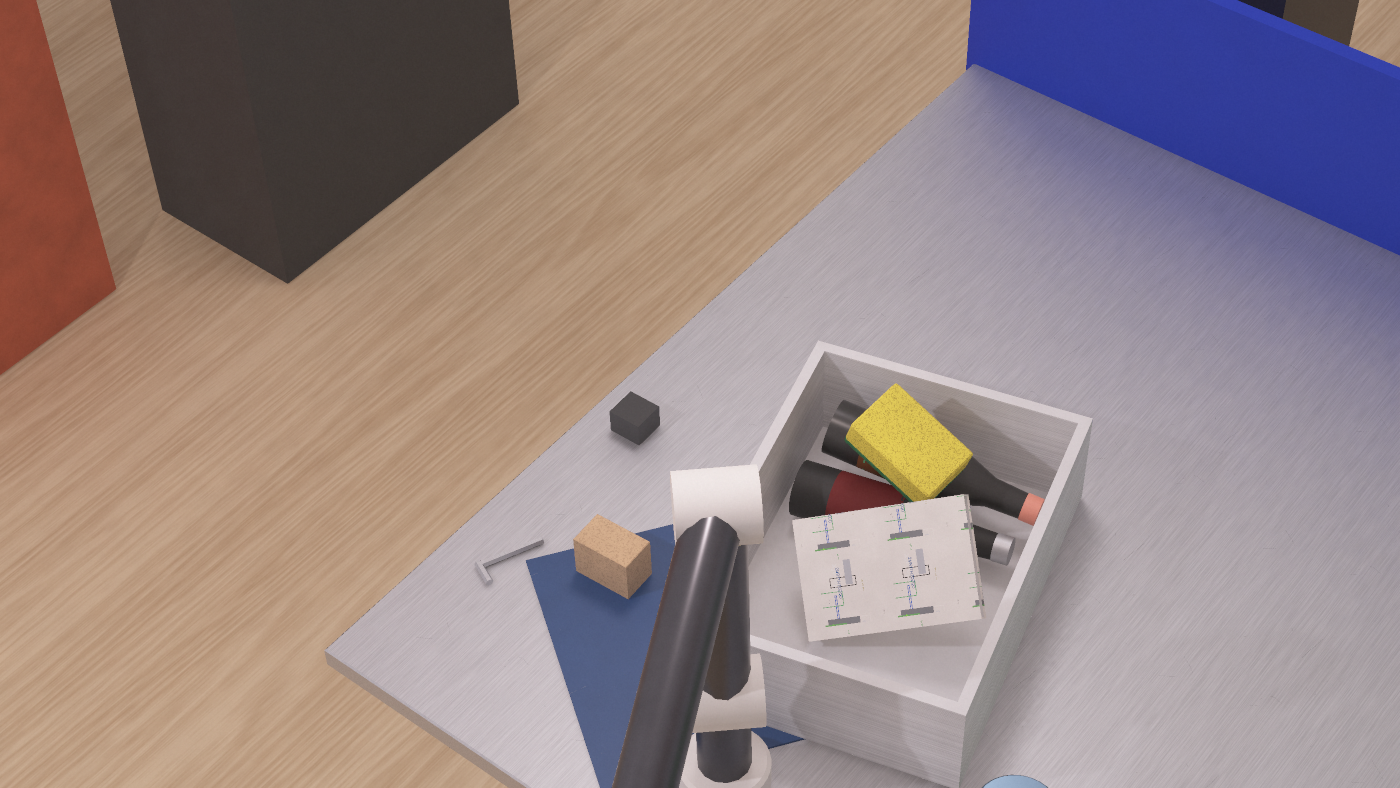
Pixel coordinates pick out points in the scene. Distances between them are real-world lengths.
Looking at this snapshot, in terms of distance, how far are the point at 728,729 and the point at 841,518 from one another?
293mm

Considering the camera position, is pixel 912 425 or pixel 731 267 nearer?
pixel 912 425

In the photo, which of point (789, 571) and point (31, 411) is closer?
point (789, 571)

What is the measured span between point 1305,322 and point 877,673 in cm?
70.4

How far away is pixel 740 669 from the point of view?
212.4 cm

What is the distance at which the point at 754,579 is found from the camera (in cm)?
244.4

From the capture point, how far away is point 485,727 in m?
2.331

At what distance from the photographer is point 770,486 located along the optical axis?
244.9 centimetres

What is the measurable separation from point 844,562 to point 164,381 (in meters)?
1.486

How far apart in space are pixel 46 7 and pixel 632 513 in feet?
6.866

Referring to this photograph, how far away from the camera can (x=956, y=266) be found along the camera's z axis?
2.766 meters

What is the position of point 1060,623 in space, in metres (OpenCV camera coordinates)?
(0.363, 0.231, 2.403)

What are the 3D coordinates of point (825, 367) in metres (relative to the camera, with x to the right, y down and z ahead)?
(0.133, -0.028, 2.521)

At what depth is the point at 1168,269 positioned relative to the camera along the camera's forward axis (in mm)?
2754

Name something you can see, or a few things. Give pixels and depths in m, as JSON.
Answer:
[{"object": "sponge", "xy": [908, 446], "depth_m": 2.392}, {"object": "book", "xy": [889, 568], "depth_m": 2.344}]

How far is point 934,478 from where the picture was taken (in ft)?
7.812

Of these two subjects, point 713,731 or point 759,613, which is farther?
point 759,613

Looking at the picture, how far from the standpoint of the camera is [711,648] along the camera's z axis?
194.3 centimetres
